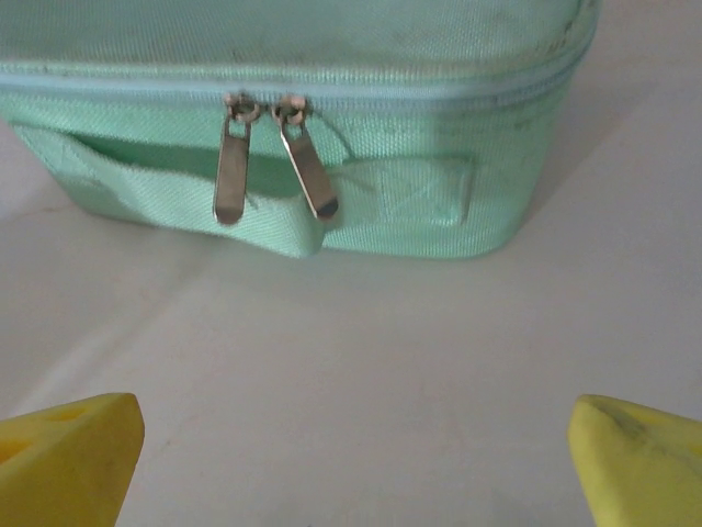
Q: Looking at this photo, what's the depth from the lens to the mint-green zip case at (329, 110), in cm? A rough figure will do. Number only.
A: 14
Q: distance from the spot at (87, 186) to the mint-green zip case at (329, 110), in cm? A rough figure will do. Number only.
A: 14
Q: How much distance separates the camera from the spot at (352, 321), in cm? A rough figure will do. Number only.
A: 18
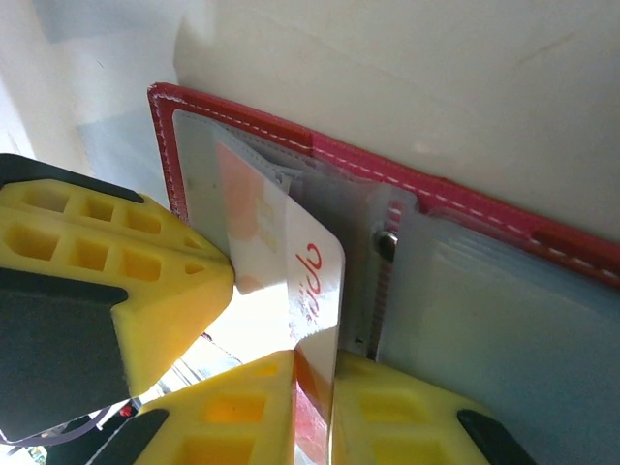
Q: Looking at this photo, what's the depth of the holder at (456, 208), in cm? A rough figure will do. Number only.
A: 6
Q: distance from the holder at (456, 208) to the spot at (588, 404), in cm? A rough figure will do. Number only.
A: 4
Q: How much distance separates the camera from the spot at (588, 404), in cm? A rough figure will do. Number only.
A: 6
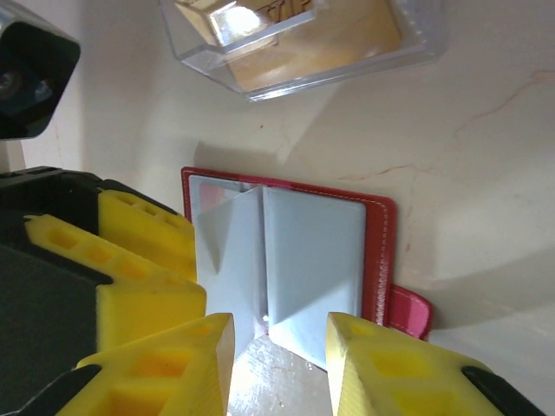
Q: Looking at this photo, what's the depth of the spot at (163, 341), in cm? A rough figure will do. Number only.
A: 7
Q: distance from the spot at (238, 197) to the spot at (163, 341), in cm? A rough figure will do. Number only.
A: 11
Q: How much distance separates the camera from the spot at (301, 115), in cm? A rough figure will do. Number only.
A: 17
